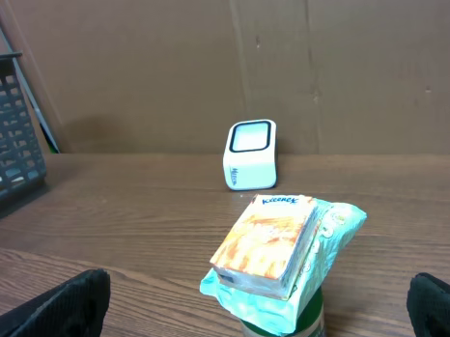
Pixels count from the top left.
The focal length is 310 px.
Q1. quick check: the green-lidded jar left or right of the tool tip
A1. right

